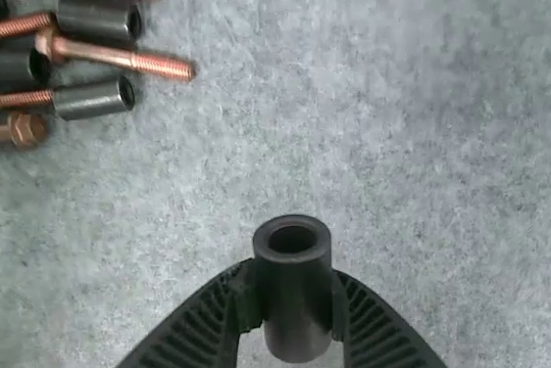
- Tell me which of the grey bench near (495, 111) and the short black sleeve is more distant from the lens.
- The grey bench
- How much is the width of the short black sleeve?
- 1.8 centimeters
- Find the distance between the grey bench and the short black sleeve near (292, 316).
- 17.6 centimeters
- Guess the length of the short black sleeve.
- 4.3 centimeters
